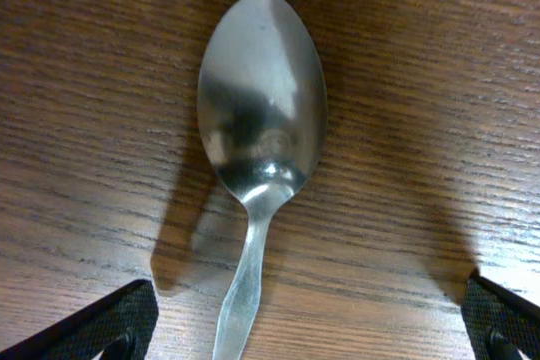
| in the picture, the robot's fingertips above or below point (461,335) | above |
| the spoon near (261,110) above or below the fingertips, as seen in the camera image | above |
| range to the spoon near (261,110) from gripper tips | 2 in |
